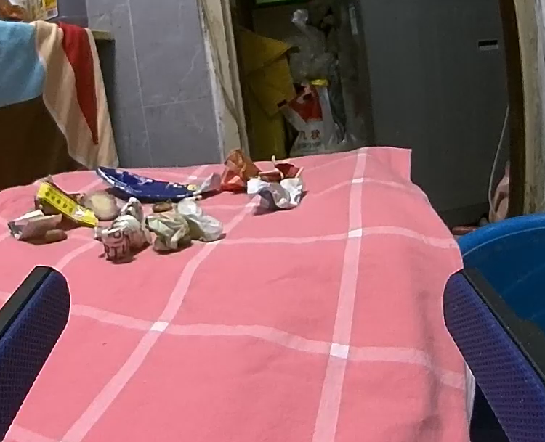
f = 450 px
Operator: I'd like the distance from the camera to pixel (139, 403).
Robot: ~7.7 in
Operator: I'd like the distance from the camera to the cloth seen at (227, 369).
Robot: ~8.5 in
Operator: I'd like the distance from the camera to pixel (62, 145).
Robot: ~26.7 in
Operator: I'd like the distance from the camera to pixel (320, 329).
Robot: ~9.6 in
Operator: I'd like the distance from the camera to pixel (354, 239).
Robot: ~12.0 in
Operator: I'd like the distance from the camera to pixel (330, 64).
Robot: ~70.1 in
